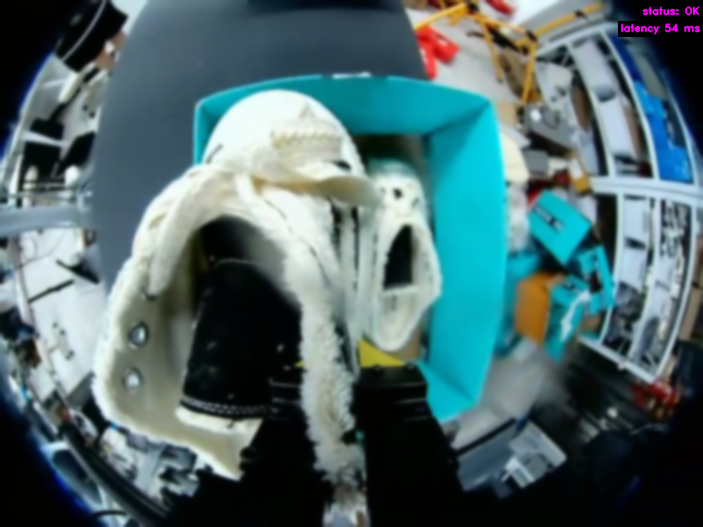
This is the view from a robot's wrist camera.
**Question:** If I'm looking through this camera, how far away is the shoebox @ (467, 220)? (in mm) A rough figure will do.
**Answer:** 260

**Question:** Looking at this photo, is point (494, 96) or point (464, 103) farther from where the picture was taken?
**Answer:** point (494, 96)

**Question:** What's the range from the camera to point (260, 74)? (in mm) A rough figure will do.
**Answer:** 259

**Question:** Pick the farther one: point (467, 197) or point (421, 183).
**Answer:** point (421, 183)

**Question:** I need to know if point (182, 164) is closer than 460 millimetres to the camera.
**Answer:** yes

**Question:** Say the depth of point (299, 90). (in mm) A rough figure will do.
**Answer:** 157

